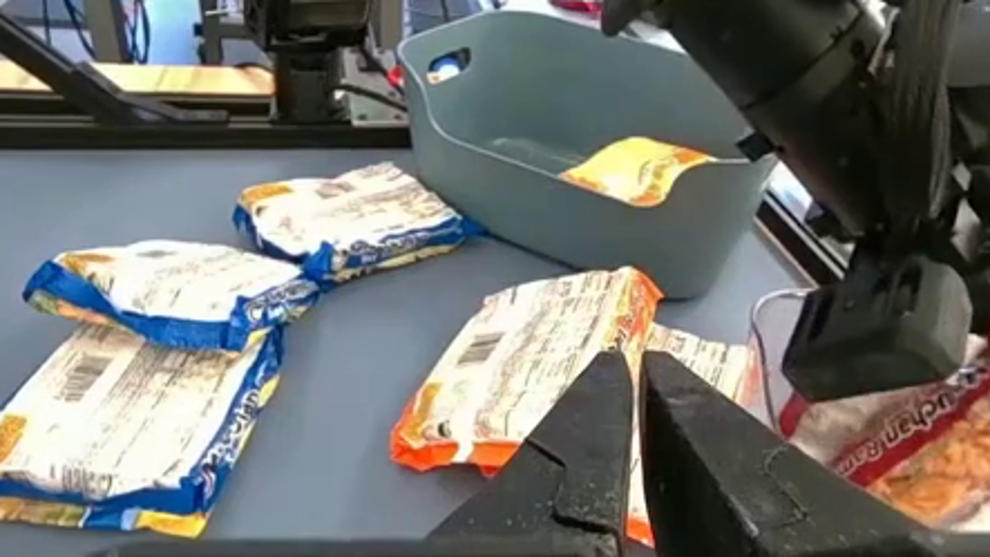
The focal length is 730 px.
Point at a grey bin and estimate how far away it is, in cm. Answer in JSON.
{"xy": [562, 90], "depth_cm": 63.2}
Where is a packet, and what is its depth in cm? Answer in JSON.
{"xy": [204, 296], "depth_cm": 34.7}
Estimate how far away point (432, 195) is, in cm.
52.3
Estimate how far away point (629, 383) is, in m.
0.093
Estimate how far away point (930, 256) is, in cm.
23.8
